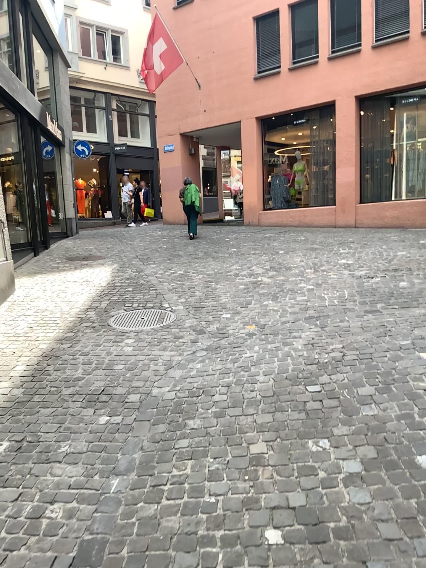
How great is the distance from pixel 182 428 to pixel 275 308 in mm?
2397

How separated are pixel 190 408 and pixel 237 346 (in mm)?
1090

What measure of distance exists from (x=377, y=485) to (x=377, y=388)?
927 millimetres

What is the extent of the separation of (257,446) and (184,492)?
0.49 meters

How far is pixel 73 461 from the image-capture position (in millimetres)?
2570

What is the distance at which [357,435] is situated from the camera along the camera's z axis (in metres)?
2.51

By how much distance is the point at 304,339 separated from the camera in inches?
157

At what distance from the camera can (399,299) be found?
15.5ft

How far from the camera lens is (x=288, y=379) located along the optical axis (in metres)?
3.27

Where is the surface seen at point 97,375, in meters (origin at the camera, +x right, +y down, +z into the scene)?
(-0.88, 0.75, 3.65)

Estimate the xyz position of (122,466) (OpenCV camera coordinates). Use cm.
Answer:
(-48, 100, 251)

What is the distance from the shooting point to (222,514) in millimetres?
2066

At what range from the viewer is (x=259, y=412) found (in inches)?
113

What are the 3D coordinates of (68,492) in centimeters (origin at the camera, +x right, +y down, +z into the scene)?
(-70, 105, 232)

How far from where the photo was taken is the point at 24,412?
3.12 m

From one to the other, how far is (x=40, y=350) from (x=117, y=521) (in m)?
2.39

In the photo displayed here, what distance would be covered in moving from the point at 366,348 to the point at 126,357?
1.94 meters

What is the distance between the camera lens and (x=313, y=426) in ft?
8.69
